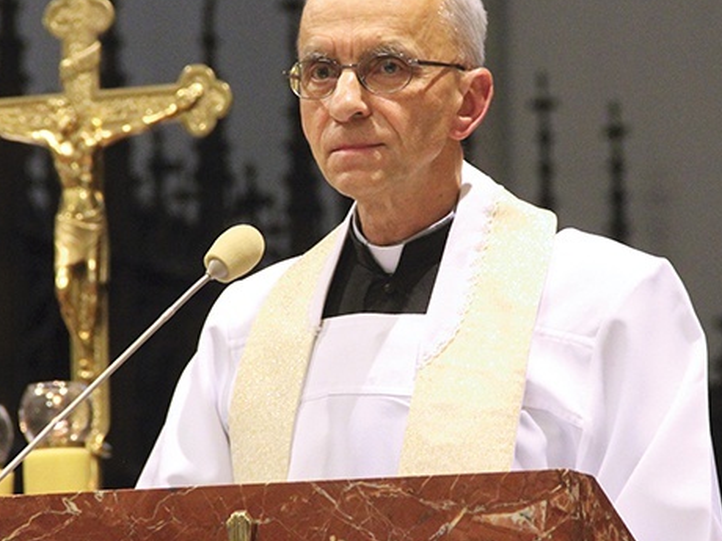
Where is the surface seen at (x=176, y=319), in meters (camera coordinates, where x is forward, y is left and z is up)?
(14.39, 0.64, -0.17)

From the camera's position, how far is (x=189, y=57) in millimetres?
14587

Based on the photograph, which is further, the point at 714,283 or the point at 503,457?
the point at 714,283

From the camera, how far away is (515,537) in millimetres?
5057

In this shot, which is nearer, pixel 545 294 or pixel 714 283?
pixel 545 294

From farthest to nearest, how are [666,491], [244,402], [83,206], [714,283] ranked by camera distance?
[714,283]
[83,206]
[244,402]
[666,491]

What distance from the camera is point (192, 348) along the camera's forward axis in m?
14.3

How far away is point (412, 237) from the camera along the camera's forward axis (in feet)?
24.7

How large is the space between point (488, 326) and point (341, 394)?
0.29 m

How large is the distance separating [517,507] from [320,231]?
29.1 feet

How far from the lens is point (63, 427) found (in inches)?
335

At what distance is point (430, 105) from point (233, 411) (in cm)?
74

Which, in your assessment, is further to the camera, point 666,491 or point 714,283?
point 714,283

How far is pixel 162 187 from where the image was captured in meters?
14.5

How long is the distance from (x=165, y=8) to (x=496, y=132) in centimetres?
162

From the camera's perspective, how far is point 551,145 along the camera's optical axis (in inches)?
533

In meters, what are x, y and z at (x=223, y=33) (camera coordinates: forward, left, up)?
(14.51, 0.48, 0.83)

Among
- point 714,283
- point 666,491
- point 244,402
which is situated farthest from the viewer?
point 714,283

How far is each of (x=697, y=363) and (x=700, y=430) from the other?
25 centimetres

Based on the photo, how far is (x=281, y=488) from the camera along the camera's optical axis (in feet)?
17.3

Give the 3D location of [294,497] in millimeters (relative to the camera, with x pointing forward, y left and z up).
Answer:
(5251, 85, -290)

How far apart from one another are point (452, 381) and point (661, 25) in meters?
6.48

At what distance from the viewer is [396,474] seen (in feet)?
22.9
